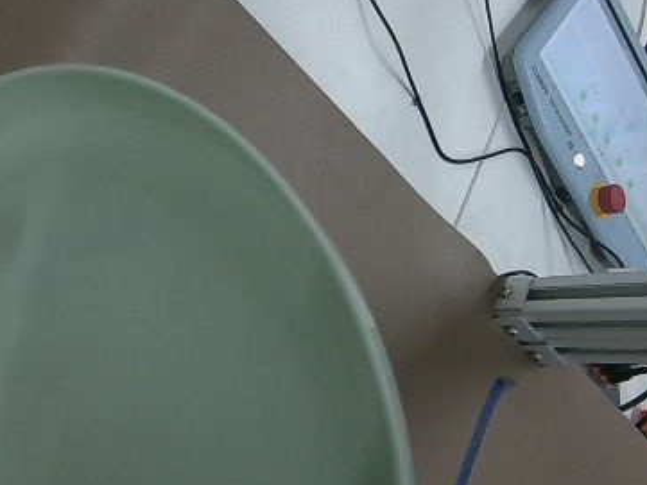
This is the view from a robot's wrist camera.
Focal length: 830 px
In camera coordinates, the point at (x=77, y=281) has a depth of 23.5 centimeters.
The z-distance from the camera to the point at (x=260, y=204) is 20.0 centimeters.
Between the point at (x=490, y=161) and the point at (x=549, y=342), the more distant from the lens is the point at (x=490, y=161).
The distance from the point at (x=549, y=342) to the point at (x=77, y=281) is 38.7 centimeters.
